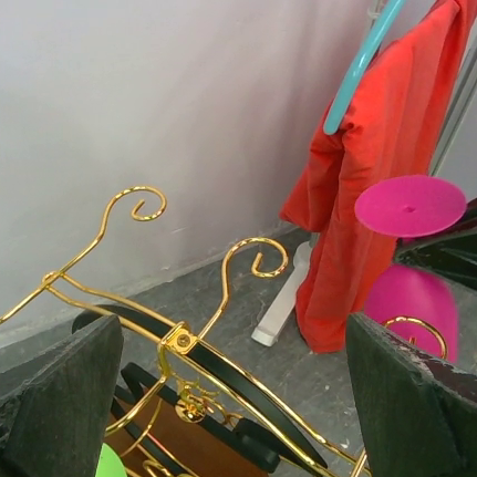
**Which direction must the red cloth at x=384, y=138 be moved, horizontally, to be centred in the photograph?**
Left

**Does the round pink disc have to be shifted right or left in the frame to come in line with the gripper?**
Left

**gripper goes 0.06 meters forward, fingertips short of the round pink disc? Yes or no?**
Yes

